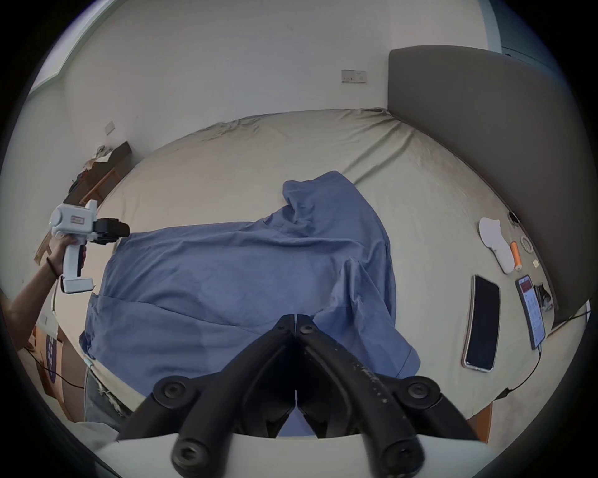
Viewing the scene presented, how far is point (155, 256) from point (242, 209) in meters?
0.217

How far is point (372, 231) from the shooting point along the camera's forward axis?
0.280 m

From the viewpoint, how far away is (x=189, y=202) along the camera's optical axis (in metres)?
0.409

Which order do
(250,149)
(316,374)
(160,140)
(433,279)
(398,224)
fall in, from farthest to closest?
1. (160,140)
2. (250,149)
3. (398,224)
4. (433,279)
5. (316,374)

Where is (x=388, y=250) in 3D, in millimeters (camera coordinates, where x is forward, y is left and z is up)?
(259, -143, -17)

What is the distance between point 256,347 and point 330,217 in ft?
0.874

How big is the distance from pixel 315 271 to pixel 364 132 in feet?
2.192

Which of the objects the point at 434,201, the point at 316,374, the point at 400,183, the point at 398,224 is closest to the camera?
the point at 316,374

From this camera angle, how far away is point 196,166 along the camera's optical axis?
56.7 centimetres

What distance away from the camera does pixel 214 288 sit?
0.243 m

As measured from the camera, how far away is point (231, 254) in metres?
0.281

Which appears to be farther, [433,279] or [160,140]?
[160,140]

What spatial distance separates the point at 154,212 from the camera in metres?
0.412

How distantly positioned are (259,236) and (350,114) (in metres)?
1.011

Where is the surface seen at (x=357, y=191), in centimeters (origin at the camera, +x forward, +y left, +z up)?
(34.6, -12.0, 9.9)

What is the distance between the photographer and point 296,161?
1.559 ft

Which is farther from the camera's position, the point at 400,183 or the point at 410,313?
the point at 400,183

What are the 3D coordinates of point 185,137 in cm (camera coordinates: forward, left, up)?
(106.3, 90.0, 81.3)

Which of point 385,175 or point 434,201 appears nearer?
point 434,201

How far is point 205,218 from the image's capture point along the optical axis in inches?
13.99

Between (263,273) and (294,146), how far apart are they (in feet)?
1.581

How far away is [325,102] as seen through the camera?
39.14 inches

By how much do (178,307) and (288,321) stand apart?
0.235 meters
